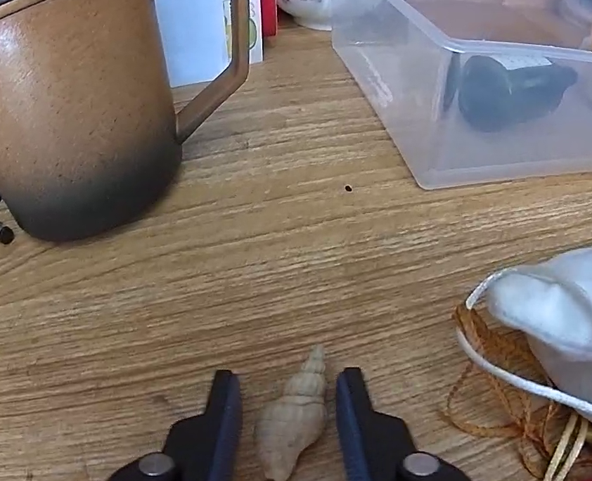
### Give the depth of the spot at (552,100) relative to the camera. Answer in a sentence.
The depth of the spot at (552,100) is 150 mm.

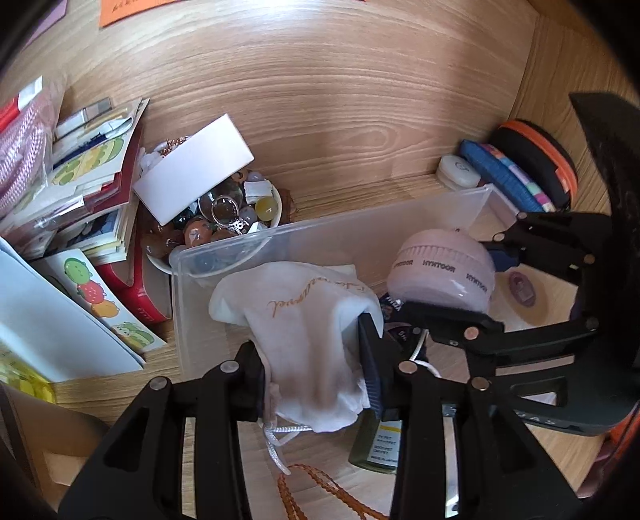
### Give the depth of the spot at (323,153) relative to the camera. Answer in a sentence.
The depth of the spot at (323,153) is 232 mm.

